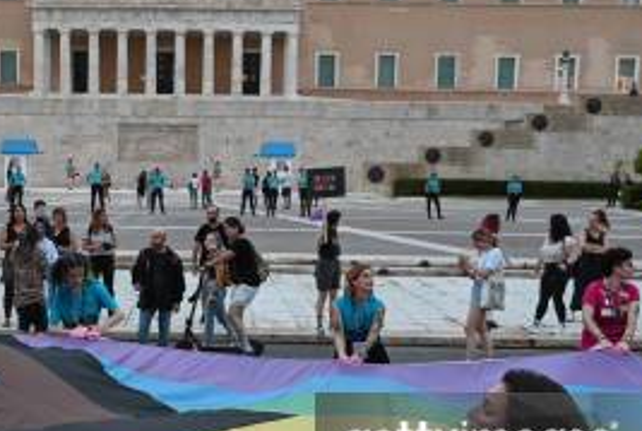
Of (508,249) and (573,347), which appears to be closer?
(573,347)

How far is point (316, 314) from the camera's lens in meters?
14.3

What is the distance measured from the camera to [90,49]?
57.7 metres

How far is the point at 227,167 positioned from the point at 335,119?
5207 millimetres

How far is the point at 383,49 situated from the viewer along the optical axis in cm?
6185

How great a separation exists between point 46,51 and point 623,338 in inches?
2105

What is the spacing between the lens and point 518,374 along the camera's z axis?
9.82 feet

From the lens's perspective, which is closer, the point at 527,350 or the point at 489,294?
the point at 489,294

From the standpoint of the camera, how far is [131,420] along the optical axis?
5.38m

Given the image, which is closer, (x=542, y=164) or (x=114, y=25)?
(x=542, y=164)

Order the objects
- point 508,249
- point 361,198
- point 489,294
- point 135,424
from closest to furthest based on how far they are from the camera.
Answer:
1. point 135,424
2. point 489,294
3. point 508,249
4. point 361,198

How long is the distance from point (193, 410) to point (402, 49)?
5701 cm

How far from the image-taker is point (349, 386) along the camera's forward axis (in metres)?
6.55

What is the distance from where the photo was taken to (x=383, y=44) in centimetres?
6184

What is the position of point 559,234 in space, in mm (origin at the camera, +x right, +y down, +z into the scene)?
(2947, 262, 13969)

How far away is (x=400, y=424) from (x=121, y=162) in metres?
43.2

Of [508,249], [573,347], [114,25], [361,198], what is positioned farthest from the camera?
[114,25]

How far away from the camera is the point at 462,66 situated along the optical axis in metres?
62.2

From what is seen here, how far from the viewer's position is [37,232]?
35.9 feet

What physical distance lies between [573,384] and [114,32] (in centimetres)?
5493

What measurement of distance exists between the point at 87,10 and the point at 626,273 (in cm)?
5273

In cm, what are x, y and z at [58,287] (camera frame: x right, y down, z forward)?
(-219, 60, 881)

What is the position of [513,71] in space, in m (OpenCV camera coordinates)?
(10.53, -7.93, 62.49)
